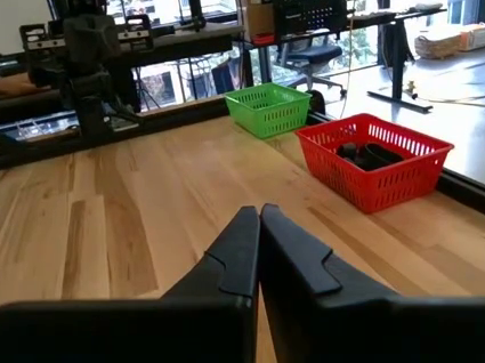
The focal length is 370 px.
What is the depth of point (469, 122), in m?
2.588
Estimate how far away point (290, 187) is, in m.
0.469
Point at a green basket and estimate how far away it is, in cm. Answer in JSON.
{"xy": [266, 119], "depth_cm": 61.4}
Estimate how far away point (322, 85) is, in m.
3.826
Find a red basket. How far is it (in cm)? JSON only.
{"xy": [374, 190], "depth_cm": 37.3}
